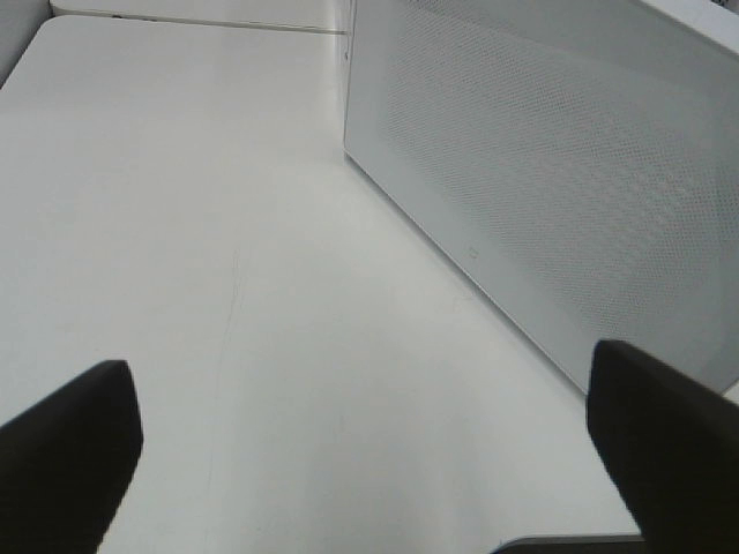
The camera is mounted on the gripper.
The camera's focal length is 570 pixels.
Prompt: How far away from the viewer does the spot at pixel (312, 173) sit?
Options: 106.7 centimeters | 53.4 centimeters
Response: 53.4 centimeters

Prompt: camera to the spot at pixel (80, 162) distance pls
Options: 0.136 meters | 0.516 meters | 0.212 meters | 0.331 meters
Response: 0.516 meters

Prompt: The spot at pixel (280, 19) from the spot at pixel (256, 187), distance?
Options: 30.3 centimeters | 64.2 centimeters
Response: 30.3 centimeters

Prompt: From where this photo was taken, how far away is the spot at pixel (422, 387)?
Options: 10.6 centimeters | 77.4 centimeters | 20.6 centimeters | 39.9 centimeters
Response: 39.9 centimeters

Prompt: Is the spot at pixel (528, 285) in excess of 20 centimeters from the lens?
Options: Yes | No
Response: Yes

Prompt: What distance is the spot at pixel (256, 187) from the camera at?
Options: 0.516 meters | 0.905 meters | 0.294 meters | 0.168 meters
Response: 0.516 meters

